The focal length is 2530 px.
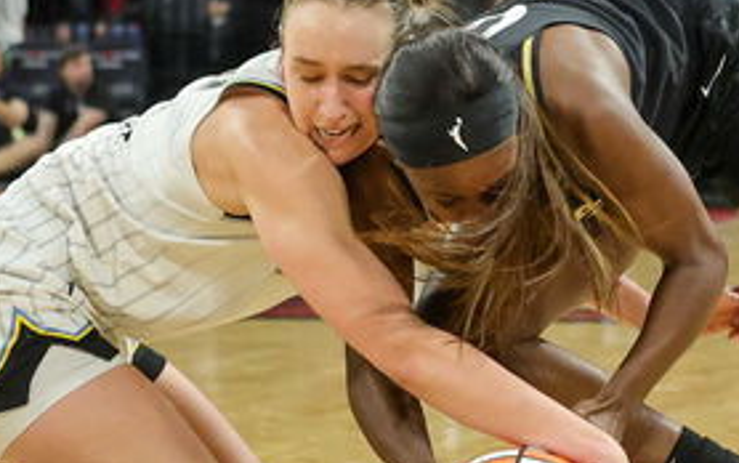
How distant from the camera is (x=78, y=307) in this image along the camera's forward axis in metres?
4.35

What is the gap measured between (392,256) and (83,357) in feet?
1.88

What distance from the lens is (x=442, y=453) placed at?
6.05 m

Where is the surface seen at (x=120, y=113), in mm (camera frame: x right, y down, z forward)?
(-1586, -755, 16275)

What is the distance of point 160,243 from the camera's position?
4294mm

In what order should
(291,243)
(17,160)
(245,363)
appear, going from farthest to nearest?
(17,160) → (245,363) → (291,243)

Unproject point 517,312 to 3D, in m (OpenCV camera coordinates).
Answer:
(0.25, 0.14, 4.21)

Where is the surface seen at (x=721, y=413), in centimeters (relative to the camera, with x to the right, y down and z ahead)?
(94, 48, 669)

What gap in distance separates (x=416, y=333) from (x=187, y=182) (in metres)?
0.51

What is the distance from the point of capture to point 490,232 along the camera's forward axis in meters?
3.88

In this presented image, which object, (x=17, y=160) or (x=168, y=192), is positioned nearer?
(x=168, y=192)

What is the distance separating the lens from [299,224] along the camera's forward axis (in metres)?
3.92

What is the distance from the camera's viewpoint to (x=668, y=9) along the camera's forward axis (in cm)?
439

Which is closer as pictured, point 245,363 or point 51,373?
point 51,373

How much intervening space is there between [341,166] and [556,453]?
0.59 metres

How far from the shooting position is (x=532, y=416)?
12.9ft

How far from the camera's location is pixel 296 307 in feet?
31.2

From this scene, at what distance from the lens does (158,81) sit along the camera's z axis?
652 inches

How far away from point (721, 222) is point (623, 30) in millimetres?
9806

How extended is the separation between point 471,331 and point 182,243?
1.69ft

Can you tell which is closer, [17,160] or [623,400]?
[623,400]

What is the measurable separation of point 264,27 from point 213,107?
908 cm

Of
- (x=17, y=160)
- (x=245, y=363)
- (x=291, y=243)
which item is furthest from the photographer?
(x=17, y=160)
